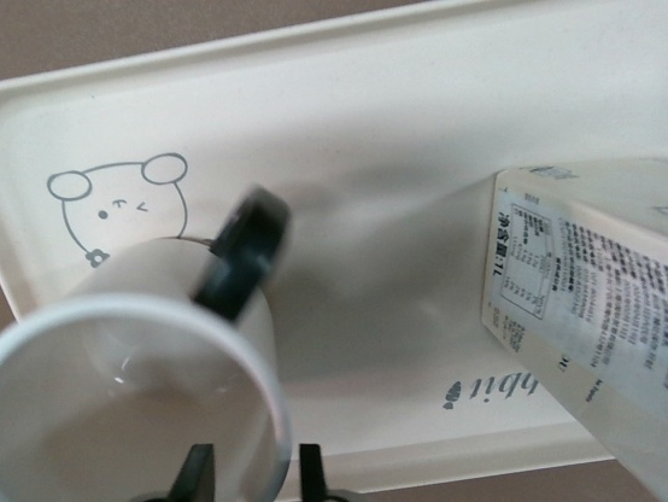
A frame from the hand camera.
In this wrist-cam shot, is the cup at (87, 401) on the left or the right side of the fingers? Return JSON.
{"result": "left"}

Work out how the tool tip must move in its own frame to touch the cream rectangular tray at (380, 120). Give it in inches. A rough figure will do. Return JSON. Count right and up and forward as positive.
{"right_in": 2, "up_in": 5, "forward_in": 1}

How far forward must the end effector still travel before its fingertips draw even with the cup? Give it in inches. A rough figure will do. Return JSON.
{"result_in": 1}

